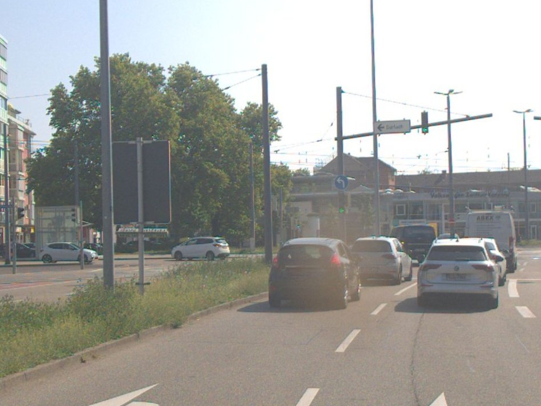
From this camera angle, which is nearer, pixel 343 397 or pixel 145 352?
pixel 343 397

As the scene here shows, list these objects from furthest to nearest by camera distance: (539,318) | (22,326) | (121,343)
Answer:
1. (539,318)
2. (121,343)
3. (22,326)

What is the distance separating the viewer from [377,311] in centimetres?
1841

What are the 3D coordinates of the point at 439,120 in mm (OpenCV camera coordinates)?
(6811, -3157, 37780)

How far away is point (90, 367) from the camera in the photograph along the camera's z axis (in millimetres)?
10809

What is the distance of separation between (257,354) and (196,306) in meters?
4.57

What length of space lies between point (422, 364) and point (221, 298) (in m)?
8.71

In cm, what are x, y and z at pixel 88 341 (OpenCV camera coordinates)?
(-235, 170, 1181)

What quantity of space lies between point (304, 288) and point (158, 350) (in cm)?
708

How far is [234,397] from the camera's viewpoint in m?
8.81

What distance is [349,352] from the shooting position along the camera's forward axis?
12.2m

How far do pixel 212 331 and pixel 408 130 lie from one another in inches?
958

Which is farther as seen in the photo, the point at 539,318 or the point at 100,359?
the point at 539,318

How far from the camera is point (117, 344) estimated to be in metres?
12.5

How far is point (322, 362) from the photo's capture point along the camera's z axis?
11.4 meters

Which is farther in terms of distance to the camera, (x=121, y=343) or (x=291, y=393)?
(x=121, y=343)

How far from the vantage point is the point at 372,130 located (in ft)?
125

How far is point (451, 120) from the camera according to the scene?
37614 millimetres

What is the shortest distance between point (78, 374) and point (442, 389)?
4020 millimetres

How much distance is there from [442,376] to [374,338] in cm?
359

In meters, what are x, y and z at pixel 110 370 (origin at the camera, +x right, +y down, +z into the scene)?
(-1.86, 1.84, 10.65)

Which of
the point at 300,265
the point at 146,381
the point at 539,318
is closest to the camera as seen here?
the point at 146,381

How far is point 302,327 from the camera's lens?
603 inches
